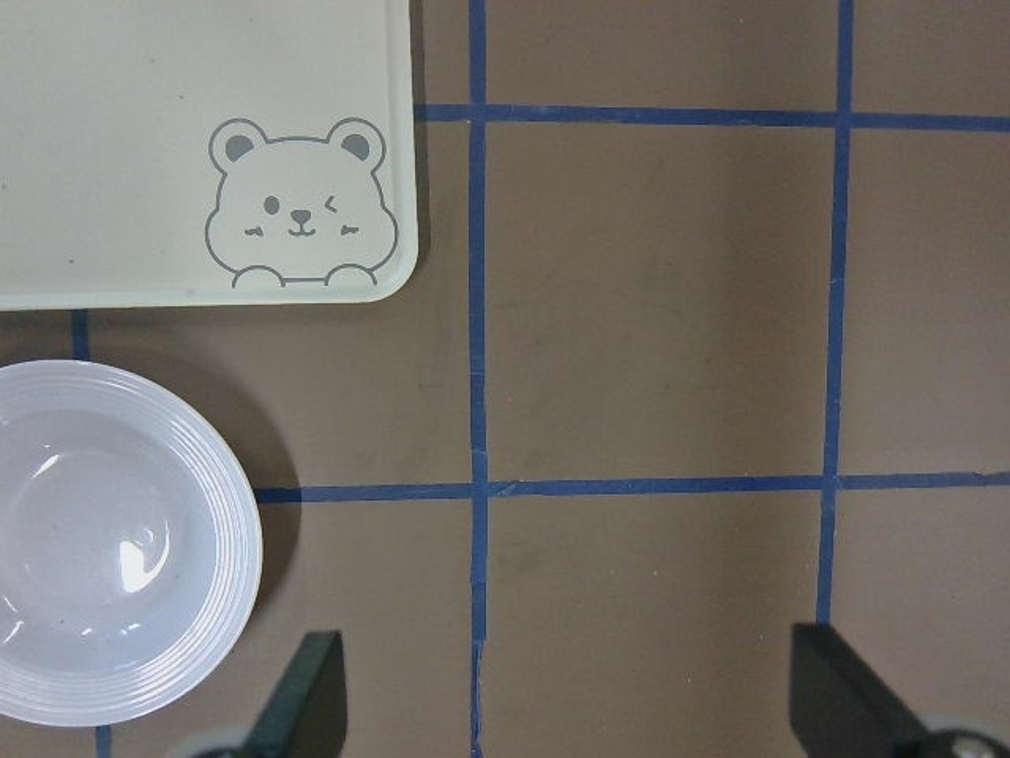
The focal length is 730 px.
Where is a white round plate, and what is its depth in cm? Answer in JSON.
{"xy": [131, 545], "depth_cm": 45.9}
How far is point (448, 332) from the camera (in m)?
0.467
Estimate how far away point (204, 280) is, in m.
0.448
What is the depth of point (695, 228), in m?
0.472
